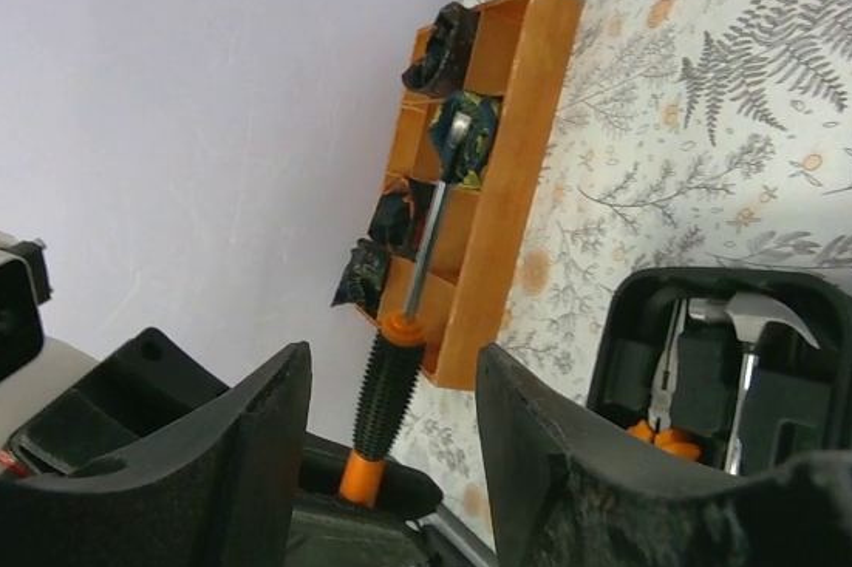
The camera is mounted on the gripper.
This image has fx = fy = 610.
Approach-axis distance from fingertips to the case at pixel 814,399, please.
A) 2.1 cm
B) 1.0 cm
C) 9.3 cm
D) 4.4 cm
D)

